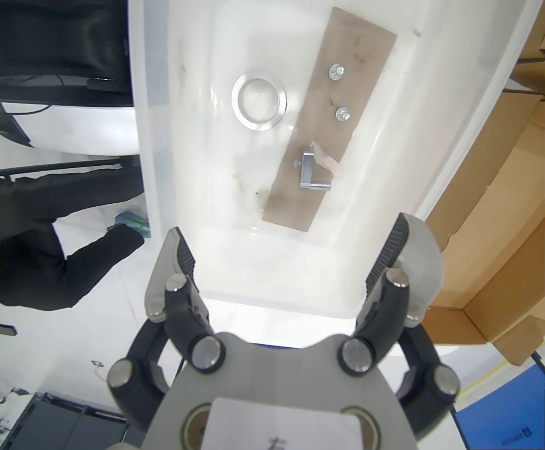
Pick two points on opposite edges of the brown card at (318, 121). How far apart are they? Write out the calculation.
Real size ≈ 5.9 cm
Edges: (298, 113), (352, 135)
Size in pixels = √((352 - 298)² + (135 - 113)²) = 58 px
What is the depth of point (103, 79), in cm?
49.9
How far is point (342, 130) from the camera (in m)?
0.205
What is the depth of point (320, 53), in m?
0.171
